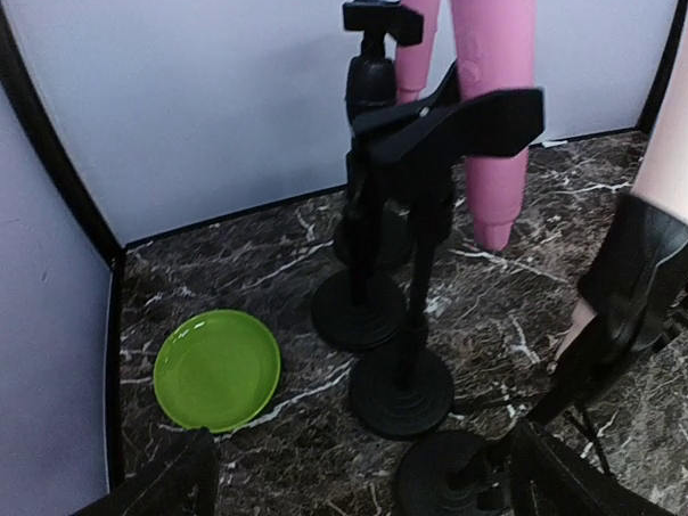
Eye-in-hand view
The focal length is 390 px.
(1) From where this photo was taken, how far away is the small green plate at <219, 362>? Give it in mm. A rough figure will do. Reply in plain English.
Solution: Roughly 407 mm.
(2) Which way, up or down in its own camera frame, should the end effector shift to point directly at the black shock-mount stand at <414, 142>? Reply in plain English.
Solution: Up, in its own frame.
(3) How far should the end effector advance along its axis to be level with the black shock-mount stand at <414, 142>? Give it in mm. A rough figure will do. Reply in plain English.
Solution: The black shock-mount stand at <414, 142>: 86 mm.
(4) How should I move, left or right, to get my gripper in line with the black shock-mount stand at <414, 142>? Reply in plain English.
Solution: Pretty sure it's right.
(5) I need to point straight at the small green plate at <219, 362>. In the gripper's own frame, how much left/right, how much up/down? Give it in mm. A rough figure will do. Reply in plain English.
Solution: Go 156 mm left and 199 mm down.
